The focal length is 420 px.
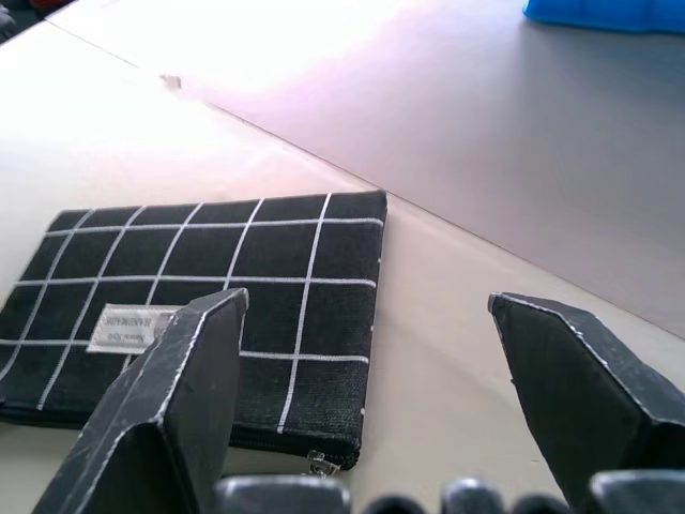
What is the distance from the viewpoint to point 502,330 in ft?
0.321

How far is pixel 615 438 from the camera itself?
6.1 centimetres

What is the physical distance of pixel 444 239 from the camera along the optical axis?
0.225m

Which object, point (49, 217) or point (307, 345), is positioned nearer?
point (307, 345)

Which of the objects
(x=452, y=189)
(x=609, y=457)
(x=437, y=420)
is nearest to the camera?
(x=609, y=457)

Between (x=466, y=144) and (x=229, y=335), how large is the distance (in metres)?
0.222

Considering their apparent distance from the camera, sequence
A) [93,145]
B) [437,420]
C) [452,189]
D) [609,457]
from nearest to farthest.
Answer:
[609,457] < [437,420] < [452,189] < [93,145]

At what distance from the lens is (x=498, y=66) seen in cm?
29.9

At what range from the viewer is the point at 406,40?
339mm

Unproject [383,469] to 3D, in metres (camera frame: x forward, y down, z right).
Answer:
(0.168, 0.085, 0.019)

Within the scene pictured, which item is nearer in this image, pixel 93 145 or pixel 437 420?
pixel 437 420

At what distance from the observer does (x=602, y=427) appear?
0.064 m

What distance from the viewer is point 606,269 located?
0.648 ft

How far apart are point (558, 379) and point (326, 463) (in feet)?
0.390

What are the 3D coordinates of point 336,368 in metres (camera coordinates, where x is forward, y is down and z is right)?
(0.180, 0.048, 0.000)

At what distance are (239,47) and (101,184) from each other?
0.181m

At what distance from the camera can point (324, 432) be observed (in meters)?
0.166

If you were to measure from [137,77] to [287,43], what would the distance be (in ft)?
0.478

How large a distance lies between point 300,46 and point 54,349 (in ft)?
0.982

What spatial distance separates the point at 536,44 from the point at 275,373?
0.964ft

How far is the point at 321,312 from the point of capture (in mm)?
197

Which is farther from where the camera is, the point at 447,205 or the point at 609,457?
the point at 447,205

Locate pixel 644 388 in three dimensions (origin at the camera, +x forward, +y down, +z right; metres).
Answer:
(0.061, 0.019, 0.045)
